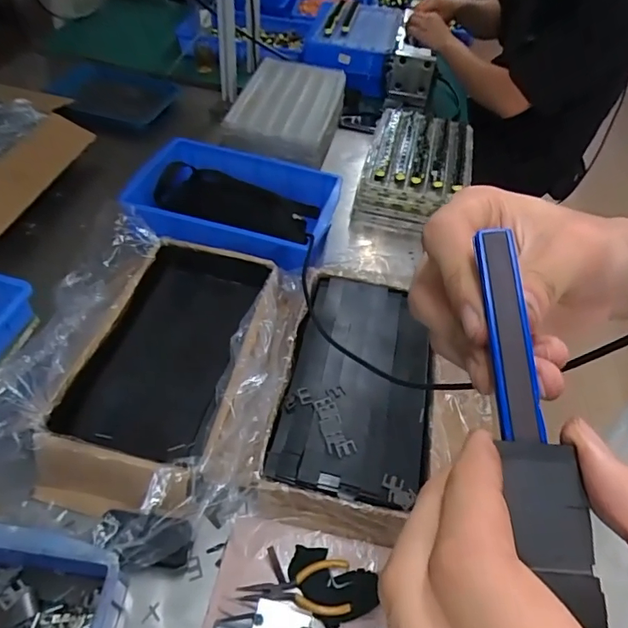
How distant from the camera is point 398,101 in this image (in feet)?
4.169

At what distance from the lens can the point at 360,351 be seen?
2.288 feet

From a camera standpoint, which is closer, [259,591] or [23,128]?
[259,591]

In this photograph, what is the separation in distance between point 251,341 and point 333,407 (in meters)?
0.154

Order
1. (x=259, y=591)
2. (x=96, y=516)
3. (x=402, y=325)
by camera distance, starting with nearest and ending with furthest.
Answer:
(x=259, y=591) → (x=96, y=516) → (x=402, y=325)

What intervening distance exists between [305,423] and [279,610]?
20.7 cm

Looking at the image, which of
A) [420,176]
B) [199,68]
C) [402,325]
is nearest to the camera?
[402,325]

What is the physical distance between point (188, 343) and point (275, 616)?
1.434ft

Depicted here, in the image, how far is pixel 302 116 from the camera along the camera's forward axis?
1.122m

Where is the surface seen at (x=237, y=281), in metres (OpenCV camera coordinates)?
(-0.132, -0.057, 0.836)

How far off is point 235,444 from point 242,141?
0.677m

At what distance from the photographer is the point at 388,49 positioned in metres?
1.285

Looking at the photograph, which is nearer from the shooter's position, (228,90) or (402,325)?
(402,325)

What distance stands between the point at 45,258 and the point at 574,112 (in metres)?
1.341

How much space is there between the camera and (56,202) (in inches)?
36.90

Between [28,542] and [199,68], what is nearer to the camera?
[28,542]

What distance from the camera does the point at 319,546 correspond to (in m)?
0.572

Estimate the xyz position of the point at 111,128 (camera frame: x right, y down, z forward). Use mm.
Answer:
(-479, -436, 1135)

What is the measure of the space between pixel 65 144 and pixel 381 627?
1.100 meters

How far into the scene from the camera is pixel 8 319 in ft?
2.223

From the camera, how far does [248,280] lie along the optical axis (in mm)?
833

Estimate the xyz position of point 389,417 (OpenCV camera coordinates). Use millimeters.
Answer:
(101, 138, 643)

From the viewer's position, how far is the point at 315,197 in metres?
0.983
